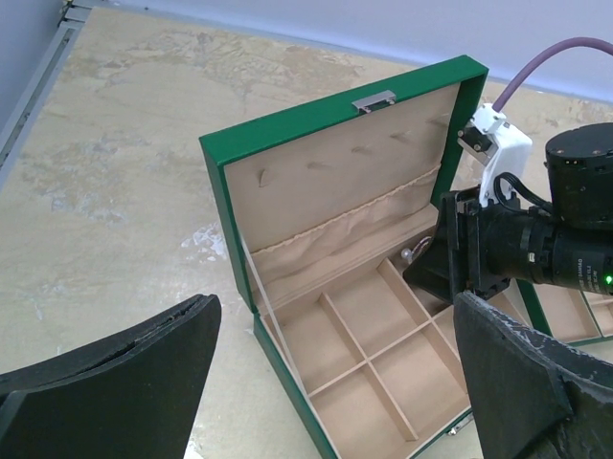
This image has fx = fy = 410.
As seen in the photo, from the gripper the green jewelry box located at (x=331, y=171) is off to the left.
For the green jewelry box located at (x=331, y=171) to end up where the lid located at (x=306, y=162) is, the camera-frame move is 1.6 centimeters to the left, 0.3 centimeters up and 2.6 centimeters back.
